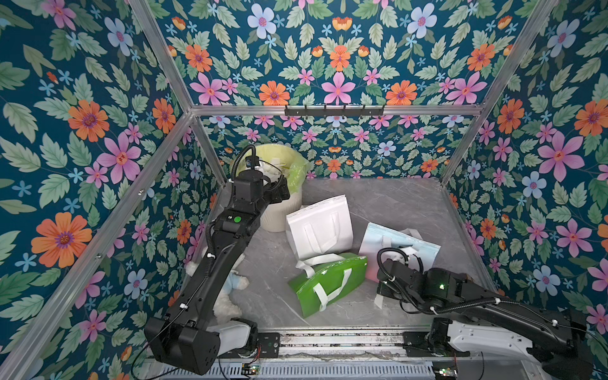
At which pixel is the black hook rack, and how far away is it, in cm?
(305, 112), 93.5 cm
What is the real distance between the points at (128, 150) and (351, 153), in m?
0.856
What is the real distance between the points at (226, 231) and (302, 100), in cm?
65.4
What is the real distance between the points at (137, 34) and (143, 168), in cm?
41.0
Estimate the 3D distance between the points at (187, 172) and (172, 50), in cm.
43.7
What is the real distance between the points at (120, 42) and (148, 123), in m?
0.218
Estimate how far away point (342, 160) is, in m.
1.176
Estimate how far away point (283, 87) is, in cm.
89.1
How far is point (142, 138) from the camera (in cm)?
73.1
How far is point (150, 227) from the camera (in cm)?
77.4
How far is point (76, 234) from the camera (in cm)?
53.7
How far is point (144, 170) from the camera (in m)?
0.717
